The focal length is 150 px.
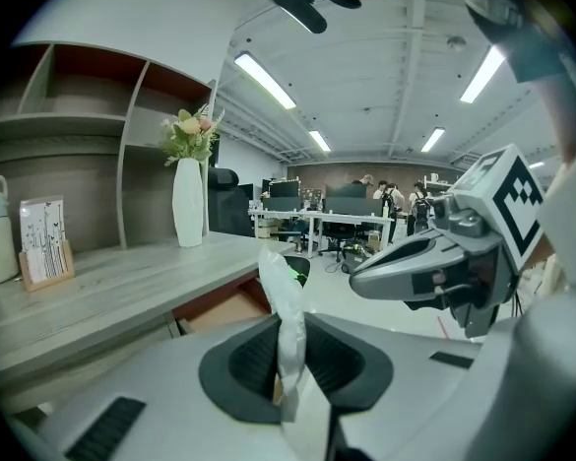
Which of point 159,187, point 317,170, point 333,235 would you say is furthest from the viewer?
point 317,170

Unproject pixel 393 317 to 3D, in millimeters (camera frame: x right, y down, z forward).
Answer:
(937, 761, 1023)

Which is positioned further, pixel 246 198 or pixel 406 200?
pixel 406 200

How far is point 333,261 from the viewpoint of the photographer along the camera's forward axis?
2.38 m

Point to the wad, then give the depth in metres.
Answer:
(285, 310), 0.093 metres

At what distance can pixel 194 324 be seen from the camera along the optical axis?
0.22m

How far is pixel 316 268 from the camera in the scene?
7.014 feet

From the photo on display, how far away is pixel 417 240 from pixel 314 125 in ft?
13.23

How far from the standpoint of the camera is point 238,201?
1.12 meters

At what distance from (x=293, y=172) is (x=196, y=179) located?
515.0cm

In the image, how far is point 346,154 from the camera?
4.34 metres

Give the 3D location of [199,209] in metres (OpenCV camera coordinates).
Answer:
(-0.218, -0.054, 0.333)

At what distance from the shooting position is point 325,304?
4.297ft

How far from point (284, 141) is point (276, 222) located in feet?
7.74

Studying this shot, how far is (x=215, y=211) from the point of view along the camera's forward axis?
0.92 meters

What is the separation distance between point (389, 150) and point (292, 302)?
5155mm

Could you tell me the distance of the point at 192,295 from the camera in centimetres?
14.6

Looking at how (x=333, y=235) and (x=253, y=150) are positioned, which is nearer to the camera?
(x=333, y=235)
